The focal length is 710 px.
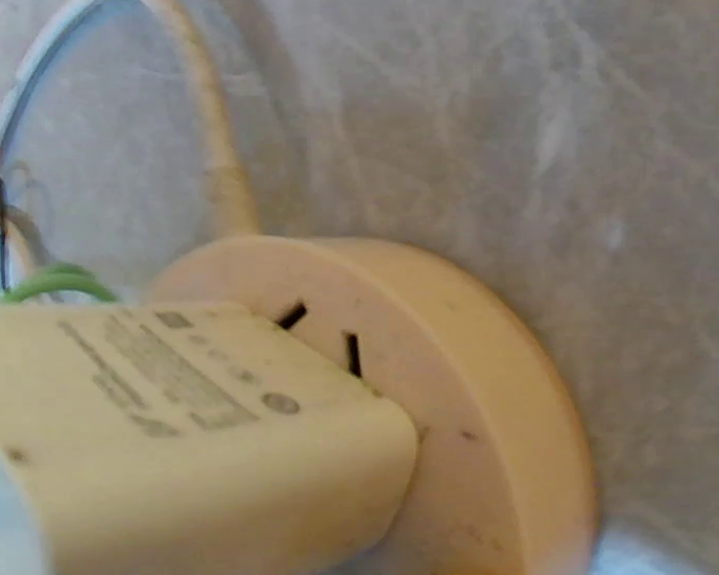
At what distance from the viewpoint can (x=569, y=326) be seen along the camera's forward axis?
116mm

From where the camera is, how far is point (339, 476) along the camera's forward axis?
87 millimetres

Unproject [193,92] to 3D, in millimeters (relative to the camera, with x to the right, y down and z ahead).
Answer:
(-43, -49, 172)

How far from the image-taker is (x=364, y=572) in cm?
10.9

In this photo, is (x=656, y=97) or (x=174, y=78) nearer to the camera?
(x=656, y=97)

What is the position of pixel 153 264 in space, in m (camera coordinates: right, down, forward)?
(-0.056, -0.006, 0.187)

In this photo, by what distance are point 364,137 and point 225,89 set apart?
1.88 inches

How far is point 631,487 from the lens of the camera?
0.108 m

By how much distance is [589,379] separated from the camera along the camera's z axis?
0.113 meters

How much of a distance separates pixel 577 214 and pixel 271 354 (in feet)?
0.182

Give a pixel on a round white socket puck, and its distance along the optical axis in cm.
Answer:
[469, 394], 9.2 cm

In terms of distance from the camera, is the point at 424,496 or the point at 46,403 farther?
the point at 424,496

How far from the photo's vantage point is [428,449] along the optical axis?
97 mm

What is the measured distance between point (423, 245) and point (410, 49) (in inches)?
1.55

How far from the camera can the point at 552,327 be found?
0.385ft

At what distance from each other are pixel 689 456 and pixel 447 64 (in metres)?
0.084

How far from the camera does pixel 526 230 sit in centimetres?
12.0

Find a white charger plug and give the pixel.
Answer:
[156, 436]

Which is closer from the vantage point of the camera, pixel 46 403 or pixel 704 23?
pixel 46 403
